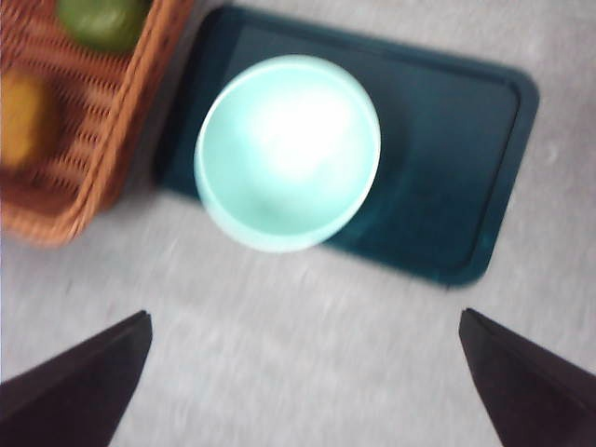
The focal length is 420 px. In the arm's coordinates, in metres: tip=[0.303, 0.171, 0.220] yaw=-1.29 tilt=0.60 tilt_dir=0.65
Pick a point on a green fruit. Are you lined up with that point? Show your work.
Green fruit: at (104, 25)
Going straight down, the gripper lands at: (367, 310)
Offset right in the picture ≈ -0.182 m
Offset up in the picture ≈ 0.202 m
Picture right, in the arm's axes = (cos(yaw), sin(yaw)) = (cos(-1.29), sin(-1.29)) = (0.277, -0.961)
Picture up, in the arm's axes = (-sin(yaw), cos(yaw)) = (0.961, 0.277)
Move = offset right × picture right + offset up × picture up = -0.182 × (0.277, -0.961) + 0.202 × (0.961, 0.277) = (0.144, 0.231) m
New position = tip + move = (0.303, 0.171) + (0.144, 0.231) = (0.447, 0.402) m
Length of the move = √(0.144² + 0.231²) = 0.272 m
Lined up (within 0.02 m)? 0.272 ≥ 0.02, so no
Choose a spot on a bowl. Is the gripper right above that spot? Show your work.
Bowl: at (289, 143)
Going straight down, the gripper lands at: (367, 310)
Offset right in the picture ≈ -0.055 m
Offset up in the picture ≈ 0.123 m
Picture right, in the arm's axes = (cos(yaw), sin(yaw)) = (cos(-1.29), sin(-1.29)) = (0.277, -0.961)
Picture up, in the arm's axes = (-sin(yaw), cos(yaw)) = (0.961, 0.277)
Move = offset right × picture right + offset up × picture up = -0.055 × (0.277, -0.961) + 0.123 × (0.961, 0.277) = (0.103, 0.087) m
New position = tip + move = (0.303, 0.171) + (0.103, 0.087) = (0.406, 0.258) m
Length of the move = √(0.103² + 0.087²) = 0.135 m
Lined up (within 0.02 m)? 0.135 ≥ 0.02, so no
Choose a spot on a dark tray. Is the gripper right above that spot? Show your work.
Dark tray: at (456, 115)
Going straight down, the gripper lands at: (367, 310)
Offset right in the picture ≈ 0.067 m
Offset up in the picture ≈ 0.141 m
Picture right, in the arm's axes = (cos(yaw), sin(yaw)) = (cos(-1.29), sin(-1.29)) = (0.277, -0.961)
Picture up, in the arm's axes = (-sin(yaw), cos(yaw)) = (0.961, 0.277)
Move = offset right × picture right + offset up × picture up = 0.067 × (0.277, -0.961) + 0.141 × (0.961, 0.277) = (0.154, -0.025) m
New position = tip + move = (0.303, 0.171) + (0.154, -0.025) = (0.457, 0.146) m
Length of the move = √(0.154² + (-0.025)²) = 0.156 m
Lined up (within 0.02 m)? 0.156 ≥ 0.02, so no
